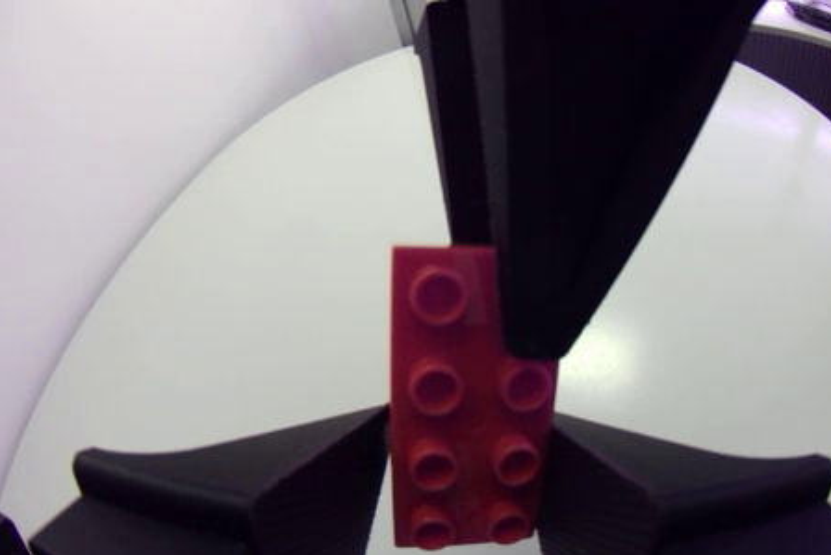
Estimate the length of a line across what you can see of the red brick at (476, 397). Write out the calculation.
True size ≈ 3.0 cm
Edges: (390, 396), (554, 398)
Apparent size = √((554 - 390)² + (398 - 396)²) = 164 px
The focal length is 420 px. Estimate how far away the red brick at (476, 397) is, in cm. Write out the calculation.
Distance = focal length × true size / apparent size = 420 × 3.0 / 164 = 7.7 cm
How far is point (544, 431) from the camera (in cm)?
7.7
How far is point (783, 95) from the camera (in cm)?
41.0
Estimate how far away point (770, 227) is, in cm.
28.1
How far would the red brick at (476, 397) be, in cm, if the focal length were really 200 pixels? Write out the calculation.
Distance = focal length × true size / apparent size = 200 × 3.0 / 164 = 3.7 cm
